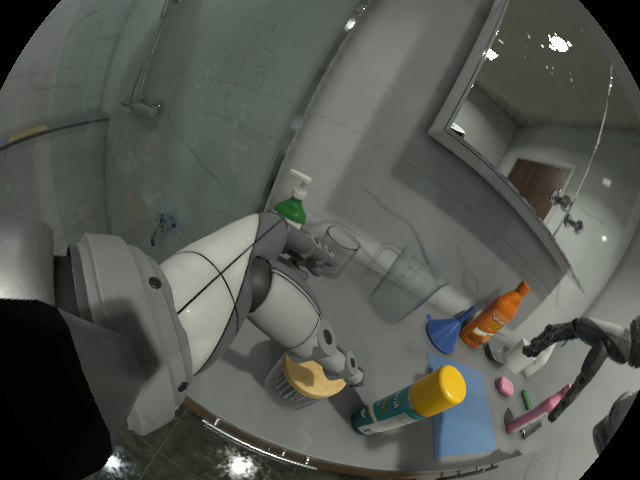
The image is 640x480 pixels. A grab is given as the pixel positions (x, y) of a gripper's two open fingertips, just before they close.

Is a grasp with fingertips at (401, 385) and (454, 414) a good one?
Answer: Yes

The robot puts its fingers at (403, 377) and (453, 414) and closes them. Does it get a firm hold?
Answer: Yes

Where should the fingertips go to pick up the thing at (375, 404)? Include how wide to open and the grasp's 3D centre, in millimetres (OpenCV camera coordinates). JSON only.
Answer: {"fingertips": [[420, 369], [442, 420]], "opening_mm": 66, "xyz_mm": [116, 161, 159]}

